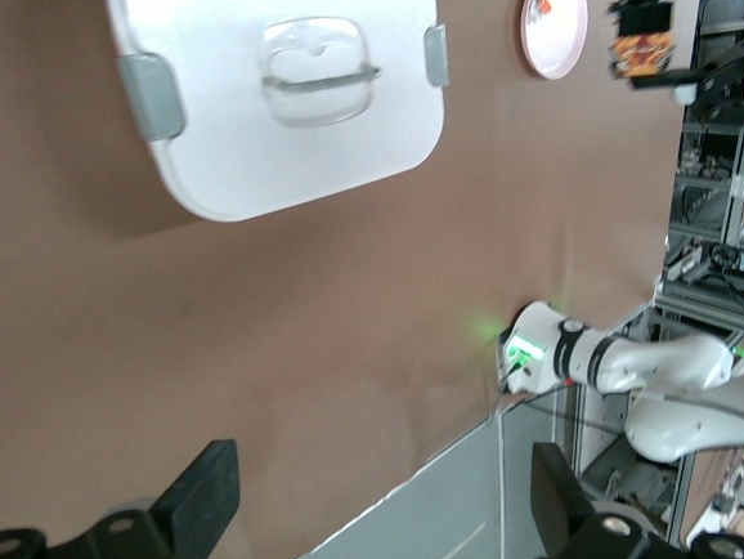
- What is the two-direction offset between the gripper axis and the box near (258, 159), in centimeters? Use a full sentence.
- It's 13.7 cm left and 14.8 cm up in the gripper's frame.
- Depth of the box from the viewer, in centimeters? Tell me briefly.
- Roughly 46.4 cm.
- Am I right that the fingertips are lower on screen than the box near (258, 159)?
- Yes.
